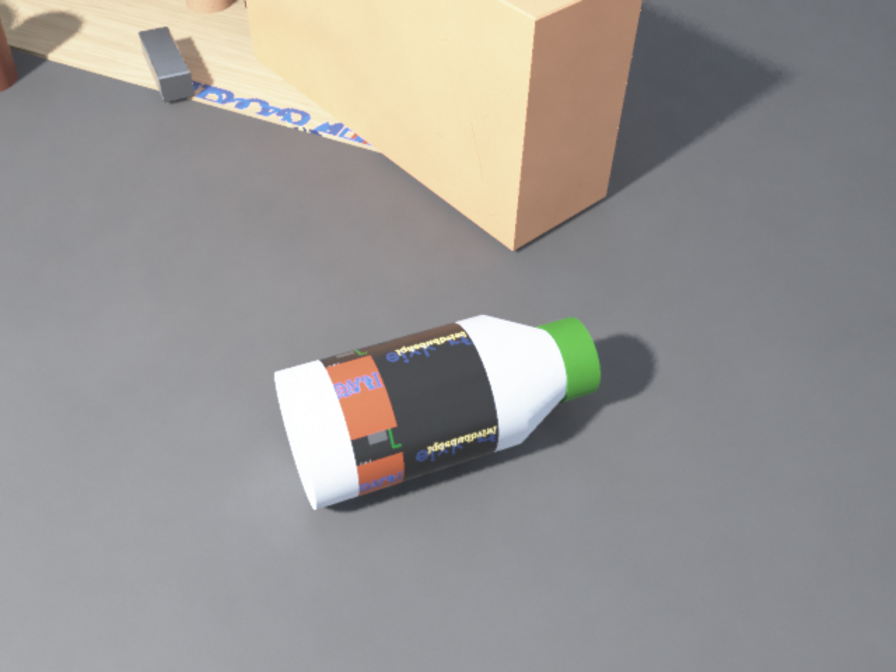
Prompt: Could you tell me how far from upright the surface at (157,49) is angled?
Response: About 90 degrees

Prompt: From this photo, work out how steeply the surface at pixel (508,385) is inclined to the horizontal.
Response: About 44 degrees

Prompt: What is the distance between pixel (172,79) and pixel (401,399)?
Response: About 10.8 inches

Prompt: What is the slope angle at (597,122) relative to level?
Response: About 90 degrees

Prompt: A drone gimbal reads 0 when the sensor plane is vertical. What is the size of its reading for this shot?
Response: About 47 degrees

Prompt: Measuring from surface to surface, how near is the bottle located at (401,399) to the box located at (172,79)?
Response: About 9.2 inches

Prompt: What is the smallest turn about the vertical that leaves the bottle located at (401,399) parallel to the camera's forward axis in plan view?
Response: About 67 degrees

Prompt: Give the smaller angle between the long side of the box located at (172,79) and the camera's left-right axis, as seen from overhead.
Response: About 65 degrees

